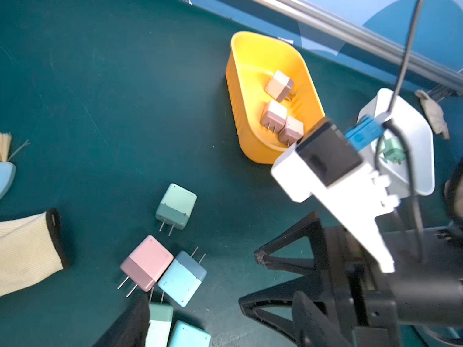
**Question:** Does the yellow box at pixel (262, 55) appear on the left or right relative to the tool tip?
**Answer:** Right.

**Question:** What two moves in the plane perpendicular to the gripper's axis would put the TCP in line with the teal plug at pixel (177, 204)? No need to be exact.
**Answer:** Left 57 millimeters and down 62 millimeters.

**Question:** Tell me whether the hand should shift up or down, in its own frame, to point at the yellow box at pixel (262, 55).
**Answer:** Up.

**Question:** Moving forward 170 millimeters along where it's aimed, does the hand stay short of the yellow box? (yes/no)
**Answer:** Yes.

